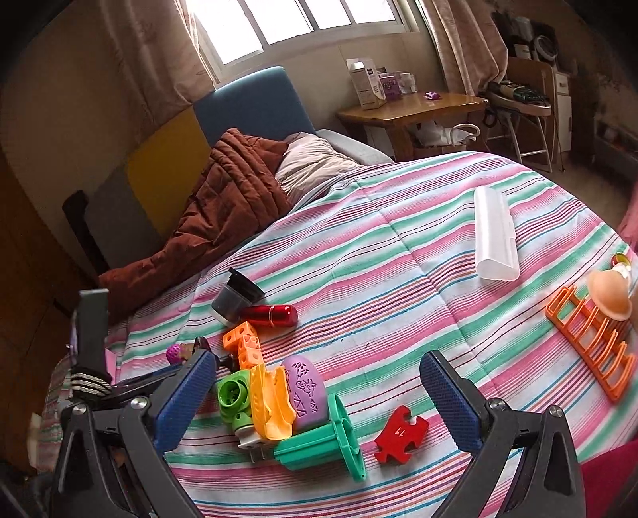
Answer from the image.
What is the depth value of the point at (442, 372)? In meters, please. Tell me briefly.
0.088 m, roughly.
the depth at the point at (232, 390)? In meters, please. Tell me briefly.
Depth: 0.209 m.
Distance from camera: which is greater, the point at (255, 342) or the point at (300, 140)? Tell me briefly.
Looks like the point at (300, 140).
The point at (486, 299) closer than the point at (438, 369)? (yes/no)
no
